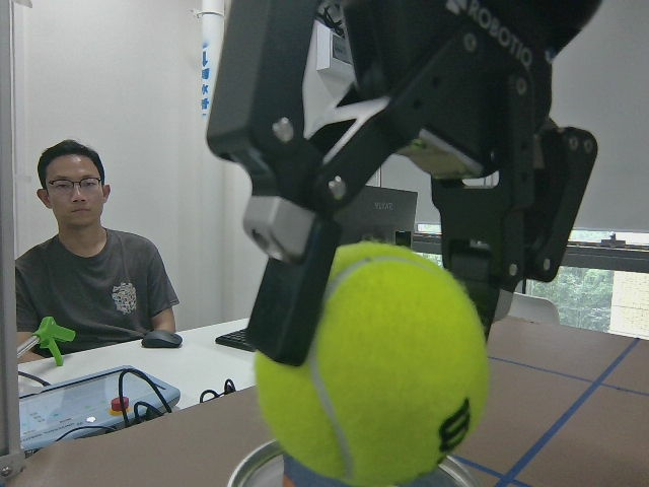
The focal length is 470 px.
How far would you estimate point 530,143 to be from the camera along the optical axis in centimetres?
15.8

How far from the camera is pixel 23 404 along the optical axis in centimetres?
84.0

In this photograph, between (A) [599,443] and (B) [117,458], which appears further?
(A) [599,443]

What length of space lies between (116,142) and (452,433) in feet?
8.272

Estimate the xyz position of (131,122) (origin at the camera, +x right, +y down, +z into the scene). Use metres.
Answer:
(-0.977, -0.624, 2.381)

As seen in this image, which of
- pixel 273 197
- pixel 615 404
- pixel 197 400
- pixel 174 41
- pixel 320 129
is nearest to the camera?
pixel 273 197

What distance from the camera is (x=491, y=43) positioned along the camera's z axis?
0.469 feet

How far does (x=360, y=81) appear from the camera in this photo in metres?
0.138

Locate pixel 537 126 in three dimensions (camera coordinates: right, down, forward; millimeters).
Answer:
(74, -41, 164)

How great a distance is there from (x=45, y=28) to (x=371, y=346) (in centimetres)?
253.6

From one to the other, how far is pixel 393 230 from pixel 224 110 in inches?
46.86

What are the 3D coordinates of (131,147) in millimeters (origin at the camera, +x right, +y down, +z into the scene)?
(-981, -498, 2391)

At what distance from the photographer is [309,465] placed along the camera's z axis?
0.130 metres

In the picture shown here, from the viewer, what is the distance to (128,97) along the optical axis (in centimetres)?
235.9

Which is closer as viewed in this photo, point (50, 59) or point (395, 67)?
point (395, 67)

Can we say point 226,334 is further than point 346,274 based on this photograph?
Yes

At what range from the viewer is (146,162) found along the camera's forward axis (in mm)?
2450

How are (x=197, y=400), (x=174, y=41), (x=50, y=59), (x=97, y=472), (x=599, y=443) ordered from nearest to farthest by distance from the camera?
(x=97, y=472) < (x=599, y=443) < (x=197, y=400) < (x=50, y=59) < (x=174, y=41)

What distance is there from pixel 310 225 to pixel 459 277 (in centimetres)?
9.0

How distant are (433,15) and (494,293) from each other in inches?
3.87

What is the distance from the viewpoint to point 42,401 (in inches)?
33.71

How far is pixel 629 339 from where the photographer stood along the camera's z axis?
3.554 ft

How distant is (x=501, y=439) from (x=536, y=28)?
0.574m
